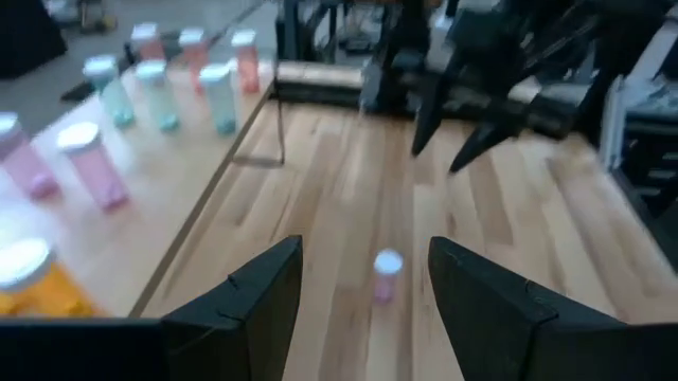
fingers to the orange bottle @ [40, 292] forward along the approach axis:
0.038m
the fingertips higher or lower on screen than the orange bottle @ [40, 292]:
higher
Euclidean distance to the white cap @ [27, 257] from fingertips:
0.165m
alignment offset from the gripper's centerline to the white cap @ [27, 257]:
0.157m to the left and 0.027m down
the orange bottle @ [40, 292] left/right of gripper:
left
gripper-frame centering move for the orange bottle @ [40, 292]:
0.153m to the left and 0.044m down
